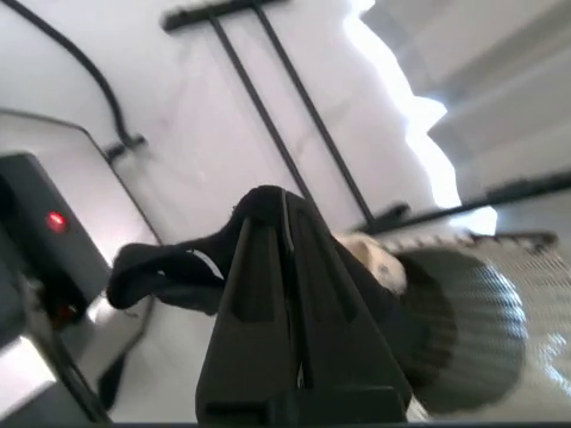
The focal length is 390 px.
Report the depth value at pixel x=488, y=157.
Close to 1110 mm.
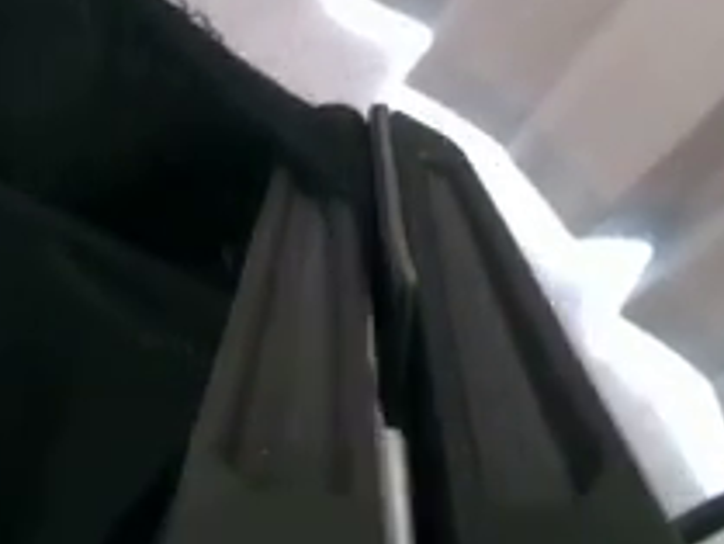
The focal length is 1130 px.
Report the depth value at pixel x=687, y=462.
Close to 1346 mm.
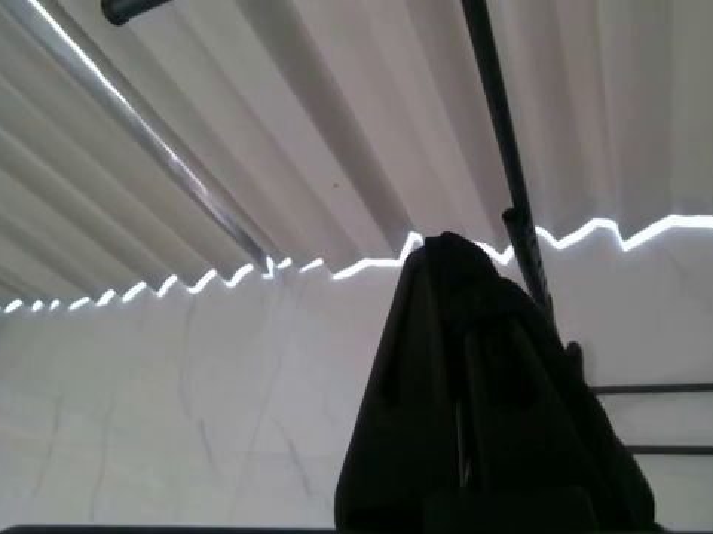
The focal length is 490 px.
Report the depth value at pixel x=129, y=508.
Close to 1468 mm.
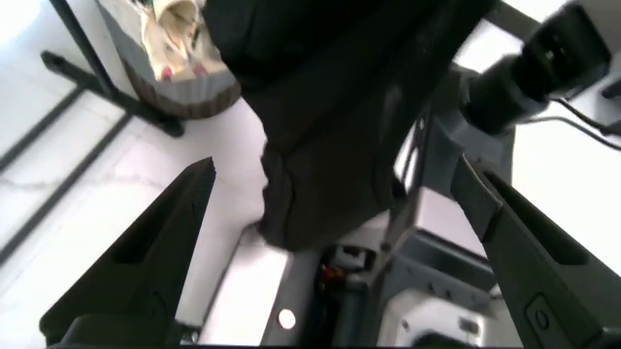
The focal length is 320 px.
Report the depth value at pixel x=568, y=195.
Close to 1071 mm.
